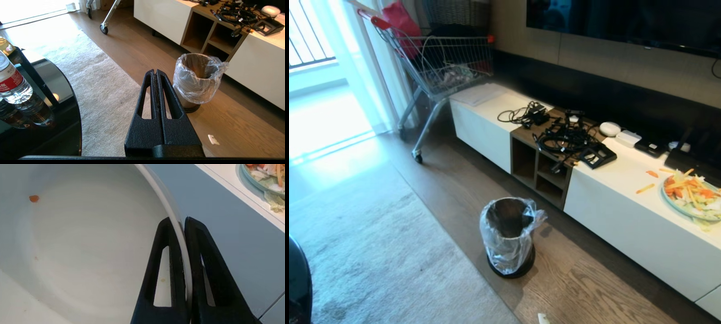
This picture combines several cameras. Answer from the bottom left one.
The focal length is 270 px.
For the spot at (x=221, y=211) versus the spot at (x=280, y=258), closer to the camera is the spot at (x=280, y=258).
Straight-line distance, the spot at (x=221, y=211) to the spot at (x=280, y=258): 0.17 m.
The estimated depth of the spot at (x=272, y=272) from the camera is 0.57 m.
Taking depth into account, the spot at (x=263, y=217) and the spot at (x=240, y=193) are 0.08 m apart.
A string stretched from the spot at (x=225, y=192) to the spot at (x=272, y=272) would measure 0.21 m.
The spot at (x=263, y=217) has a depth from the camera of 0.52 m.
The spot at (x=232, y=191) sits 0.56 m from the camera.
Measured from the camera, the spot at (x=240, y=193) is 0.56 m away.
